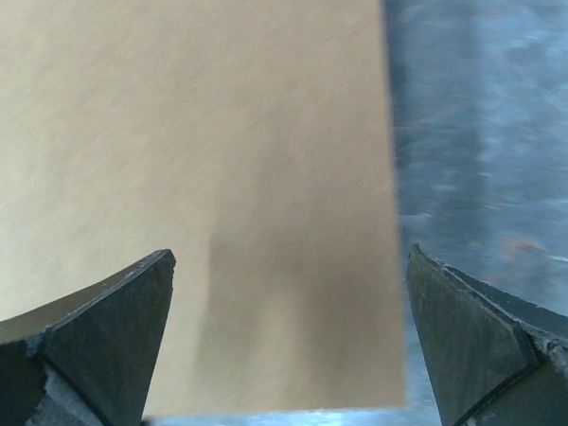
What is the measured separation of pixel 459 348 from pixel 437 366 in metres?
0.018

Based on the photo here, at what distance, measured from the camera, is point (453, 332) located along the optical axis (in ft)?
0.343

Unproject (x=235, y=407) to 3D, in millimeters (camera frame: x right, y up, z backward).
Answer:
(-21, -86, -181)

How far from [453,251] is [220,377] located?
146 mm

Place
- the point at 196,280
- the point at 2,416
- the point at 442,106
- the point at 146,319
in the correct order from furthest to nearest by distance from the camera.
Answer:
1. the point at 442,106
2. the point at 196,280
3. the point at 146,319
4. the point at 2,416

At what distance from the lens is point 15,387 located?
66 millimetres

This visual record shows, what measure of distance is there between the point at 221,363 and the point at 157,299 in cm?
6.5

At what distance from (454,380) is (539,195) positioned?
15.9cm

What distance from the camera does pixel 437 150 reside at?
250mm

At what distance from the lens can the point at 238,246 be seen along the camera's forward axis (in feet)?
0.605

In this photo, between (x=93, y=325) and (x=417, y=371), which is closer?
(x=93, y=325)

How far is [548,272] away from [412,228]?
7.5cm

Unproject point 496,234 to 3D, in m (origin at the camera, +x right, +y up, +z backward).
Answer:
(0.119, -0.012, -0.226)

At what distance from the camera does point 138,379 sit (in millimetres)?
116

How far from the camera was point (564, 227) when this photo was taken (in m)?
0.211

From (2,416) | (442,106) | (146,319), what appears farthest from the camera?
(442,106)

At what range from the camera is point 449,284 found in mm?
108

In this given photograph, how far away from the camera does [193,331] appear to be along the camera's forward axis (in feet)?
0.616

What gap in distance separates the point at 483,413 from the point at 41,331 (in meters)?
0.092

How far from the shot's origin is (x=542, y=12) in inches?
9.33

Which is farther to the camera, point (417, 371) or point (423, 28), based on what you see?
point (423, 28)

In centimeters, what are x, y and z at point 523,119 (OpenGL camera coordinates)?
(13.8, 5.4, -23.0)

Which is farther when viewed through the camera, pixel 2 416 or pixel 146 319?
pixel 146 319
